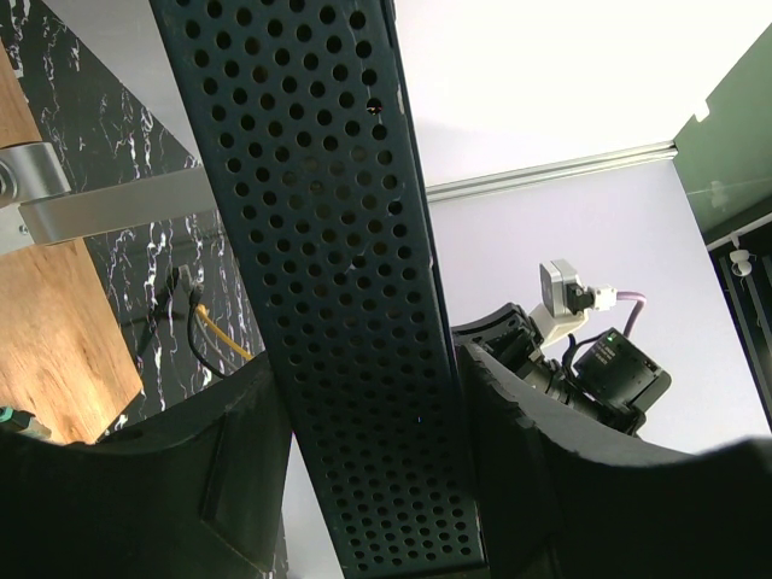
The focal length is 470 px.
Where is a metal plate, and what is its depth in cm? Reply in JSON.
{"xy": [296, 103], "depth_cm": 9.0}
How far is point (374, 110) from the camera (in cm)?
9.1
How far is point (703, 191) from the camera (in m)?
2.365
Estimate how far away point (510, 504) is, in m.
0.094
